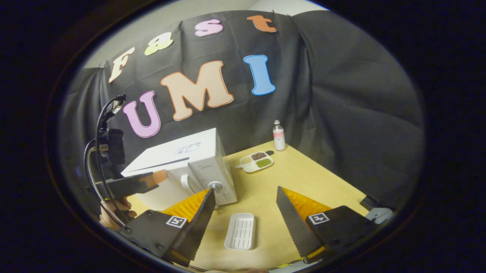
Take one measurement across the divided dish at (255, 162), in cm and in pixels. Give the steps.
Actual span ≈ 16.9 cm
Opposite edges: (240, 167), (270, 157)
Span in pixels = sqrt((270 - 240)^2 + (167 - 157)^2) = 32 px
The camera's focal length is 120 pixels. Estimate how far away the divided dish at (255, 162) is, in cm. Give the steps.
Depth = focal length * actual span / span in pixels = 120 * 16.9 / 32 = 63.4 cm
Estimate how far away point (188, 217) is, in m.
0.072
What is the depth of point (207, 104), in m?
0.635
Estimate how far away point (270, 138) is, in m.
0.811
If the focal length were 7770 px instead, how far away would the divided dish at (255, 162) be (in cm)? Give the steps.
Depth = focal length * actual span / span in pixels = 7770 * 16.9 / 32 = 4103.5 cm
